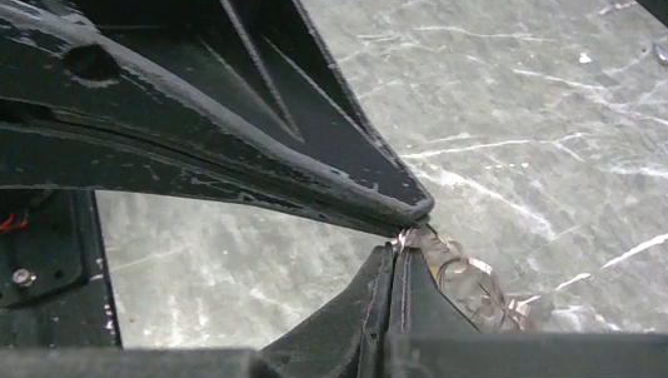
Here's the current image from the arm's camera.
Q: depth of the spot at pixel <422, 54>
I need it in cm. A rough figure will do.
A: Approx. 50 centimeters
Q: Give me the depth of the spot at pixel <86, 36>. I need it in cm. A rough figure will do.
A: Approx. 11 centimeters
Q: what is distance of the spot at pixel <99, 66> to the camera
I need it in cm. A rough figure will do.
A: Approx. 11 centimeters
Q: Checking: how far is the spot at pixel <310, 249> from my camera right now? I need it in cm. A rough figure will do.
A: Approx. 41 centimeters
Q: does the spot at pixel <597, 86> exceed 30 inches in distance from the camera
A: No
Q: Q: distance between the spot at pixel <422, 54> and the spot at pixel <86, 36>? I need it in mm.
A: Approx. 419 millimeters
